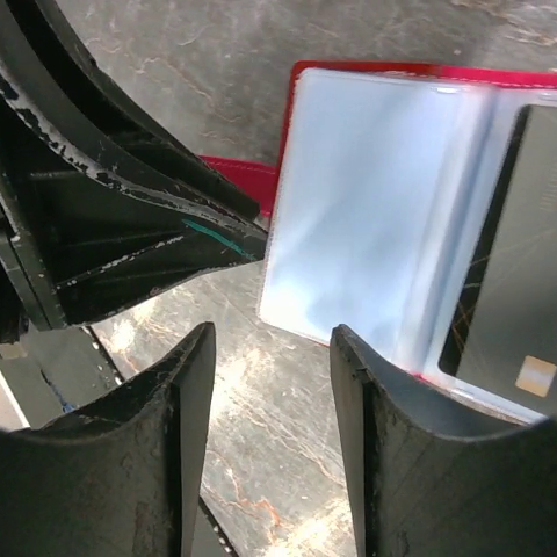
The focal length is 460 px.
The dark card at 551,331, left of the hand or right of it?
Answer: right
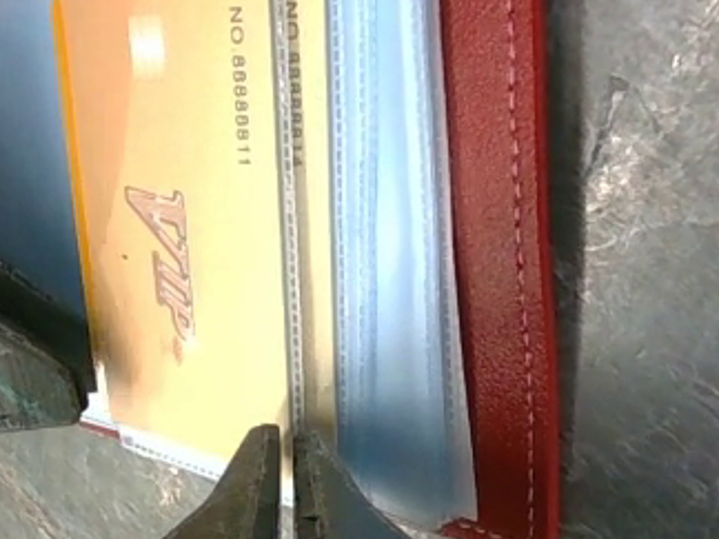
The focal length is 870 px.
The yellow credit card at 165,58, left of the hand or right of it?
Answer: left
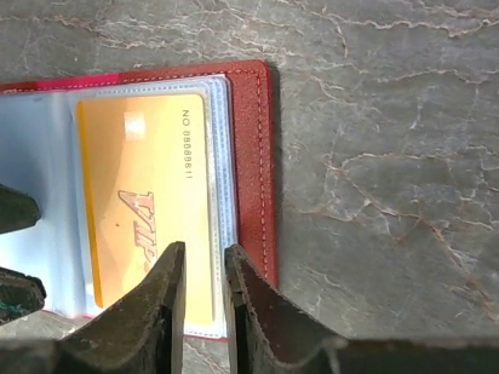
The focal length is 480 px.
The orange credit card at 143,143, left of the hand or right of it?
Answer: left
